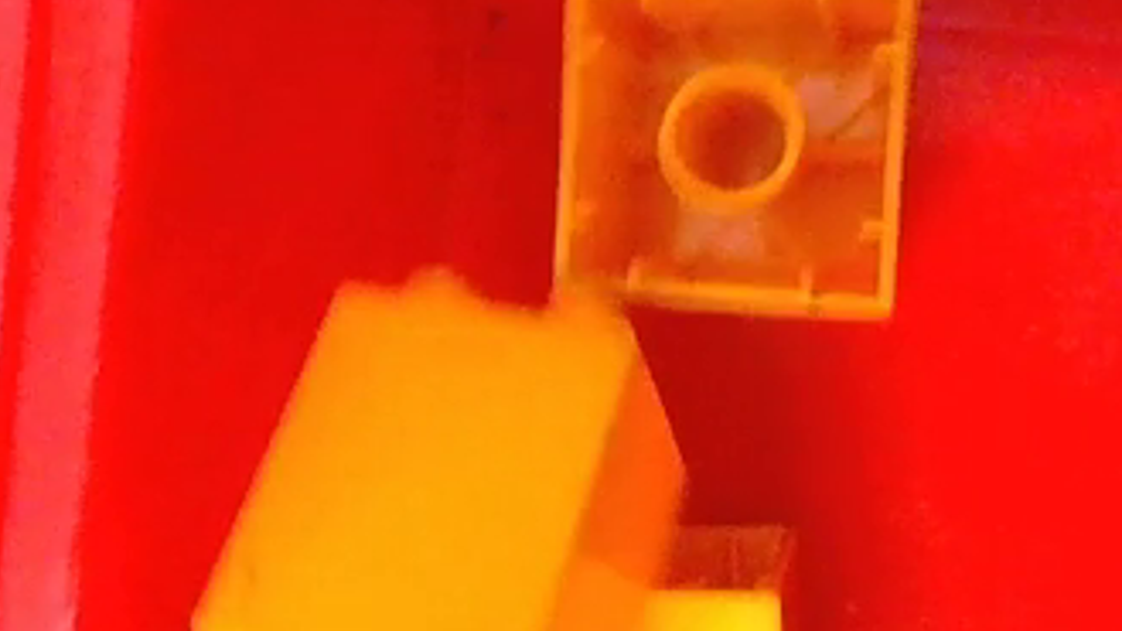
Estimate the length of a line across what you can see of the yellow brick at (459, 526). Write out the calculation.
True size: about 4.0 cm
Opposite edges: (263, 466), (644, 583)
Apparent size = sqrt((644 - 263)^2 + (583 - 466)^2) = 399 px
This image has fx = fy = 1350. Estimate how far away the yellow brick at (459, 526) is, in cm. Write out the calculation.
Depth = focal length * true size / apparent size = 1350 * 4.0 / 399 = 13.5 cm
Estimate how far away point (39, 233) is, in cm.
11.3
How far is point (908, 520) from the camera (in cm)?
16.2
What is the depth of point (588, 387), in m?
0.127
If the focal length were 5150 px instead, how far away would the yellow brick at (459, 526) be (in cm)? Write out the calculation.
Depth = focal length * true size / apparent size = 5150 * 4.0 / 399 = 51.6 cm
